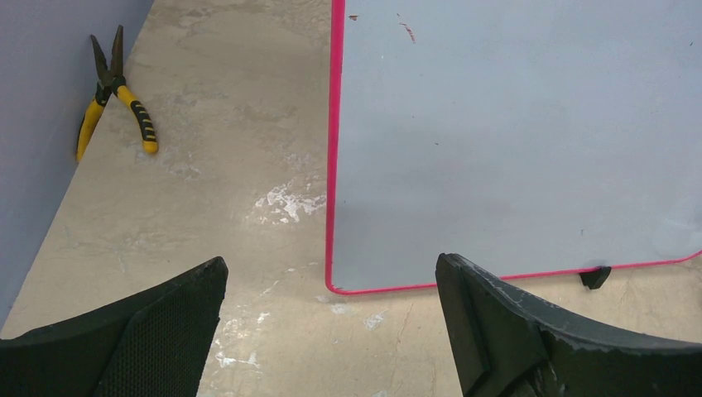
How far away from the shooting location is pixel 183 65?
42.6cm

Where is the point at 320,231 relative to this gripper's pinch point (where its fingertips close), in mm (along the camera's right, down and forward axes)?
(-30, 8, 228)

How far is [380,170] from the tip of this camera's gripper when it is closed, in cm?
9.6

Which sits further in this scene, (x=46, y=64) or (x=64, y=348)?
(x=46, y=64)

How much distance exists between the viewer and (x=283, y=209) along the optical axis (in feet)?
1.242

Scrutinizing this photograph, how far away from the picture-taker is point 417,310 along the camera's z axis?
1.187 feet

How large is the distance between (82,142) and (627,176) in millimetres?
527

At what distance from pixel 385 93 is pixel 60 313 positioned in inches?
13.64

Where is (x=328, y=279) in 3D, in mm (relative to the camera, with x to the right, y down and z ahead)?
(-25, 69, 315)

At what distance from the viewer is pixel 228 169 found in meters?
0.387

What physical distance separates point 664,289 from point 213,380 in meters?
0.499

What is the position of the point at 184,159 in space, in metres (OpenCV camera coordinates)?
(-0.187, -0.046, 0.384)

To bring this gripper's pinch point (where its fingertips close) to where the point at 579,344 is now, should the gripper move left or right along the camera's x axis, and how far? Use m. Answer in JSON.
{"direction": "right", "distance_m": 0.047}

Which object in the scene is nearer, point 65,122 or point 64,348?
point 64,348

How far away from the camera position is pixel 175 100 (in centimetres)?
40.8

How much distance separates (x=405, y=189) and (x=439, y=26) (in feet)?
0.355

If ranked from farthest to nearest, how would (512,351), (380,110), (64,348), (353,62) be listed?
(380,110), (353,62), (512,351), (64,348)

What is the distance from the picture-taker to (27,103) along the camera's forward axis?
323 mm

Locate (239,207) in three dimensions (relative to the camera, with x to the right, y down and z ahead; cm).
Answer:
(-12.3, 0.6, 37.3)

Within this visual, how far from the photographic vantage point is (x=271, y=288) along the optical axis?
1.146ft

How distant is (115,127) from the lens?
38.6 cm

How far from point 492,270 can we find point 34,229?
17.65 inches

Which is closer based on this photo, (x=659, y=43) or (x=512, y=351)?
(x=512, y=351)

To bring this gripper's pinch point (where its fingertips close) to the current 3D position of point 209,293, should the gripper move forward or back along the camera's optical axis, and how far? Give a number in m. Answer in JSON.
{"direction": "back", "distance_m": 0.026}

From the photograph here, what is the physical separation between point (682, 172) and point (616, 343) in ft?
1.021

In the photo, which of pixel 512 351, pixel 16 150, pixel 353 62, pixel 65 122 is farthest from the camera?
pixel 65 122

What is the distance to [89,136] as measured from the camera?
0.393m
